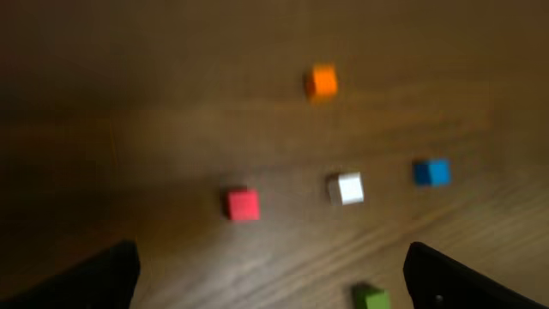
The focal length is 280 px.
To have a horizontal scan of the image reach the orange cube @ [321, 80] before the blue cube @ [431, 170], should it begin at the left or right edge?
Left
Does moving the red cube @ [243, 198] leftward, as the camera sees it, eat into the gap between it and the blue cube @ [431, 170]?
No
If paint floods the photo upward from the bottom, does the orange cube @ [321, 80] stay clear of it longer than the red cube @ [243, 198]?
Yes
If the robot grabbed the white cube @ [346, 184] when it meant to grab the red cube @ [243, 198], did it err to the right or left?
Right
